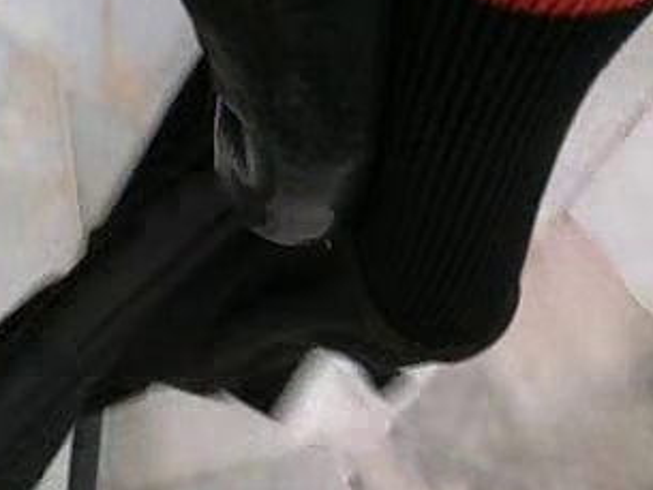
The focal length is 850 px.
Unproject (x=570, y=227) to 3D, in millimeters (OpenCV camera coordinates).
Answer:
(187, -13, 659)

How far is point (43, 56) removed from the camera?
62.7 cm

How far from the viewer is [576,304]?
26.42 inches

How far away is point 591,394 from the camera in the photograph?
687mm

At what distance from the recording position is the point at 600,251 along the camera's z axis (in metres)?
0.663

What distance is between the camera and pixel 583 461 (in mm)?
698

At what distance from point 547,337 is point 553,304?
27 millimetres

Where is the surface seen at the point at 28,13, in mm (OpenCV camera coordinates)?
(-209, -162, 621)

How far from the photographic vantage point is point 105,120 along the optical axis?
0.637 metres

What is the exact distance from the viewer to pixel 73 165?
0.643 metres

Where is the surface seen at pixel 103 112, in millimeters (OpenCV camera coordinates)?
(-161, -96, 636)

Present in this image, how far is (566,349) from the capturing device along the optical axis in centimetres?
67.9

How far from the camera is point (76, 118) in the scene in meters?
0.636
